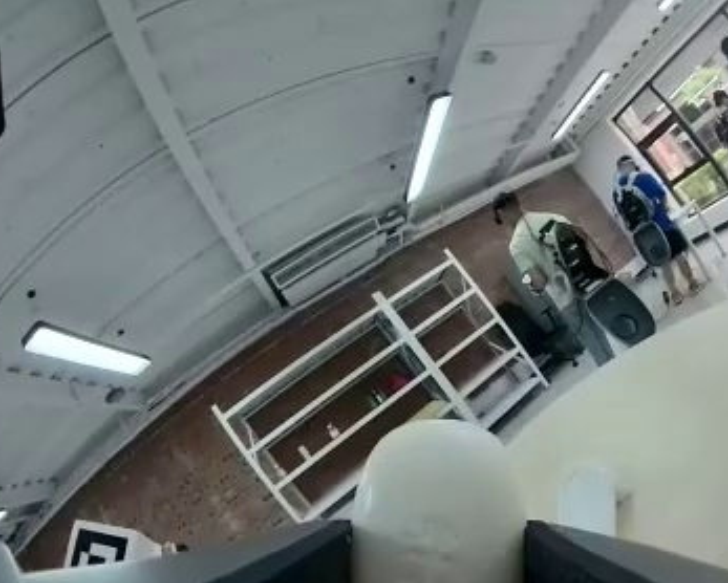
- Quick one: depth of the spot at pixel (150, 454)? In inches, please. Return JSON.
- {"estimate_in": 126.2}
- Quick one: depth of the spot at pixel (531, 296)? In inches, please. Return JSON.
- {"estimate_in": 146.4}
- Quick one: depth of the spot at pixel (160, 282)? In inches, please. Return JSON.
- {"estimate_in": 98.3}
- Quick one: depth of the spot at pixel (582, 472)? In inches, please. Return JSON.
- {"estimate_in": 12.1}
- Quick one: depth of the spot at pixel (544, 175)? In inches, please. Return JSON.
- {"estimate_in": 182.7}
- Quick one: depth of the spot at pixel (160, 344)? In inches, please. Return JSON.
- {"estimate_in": 117.4}
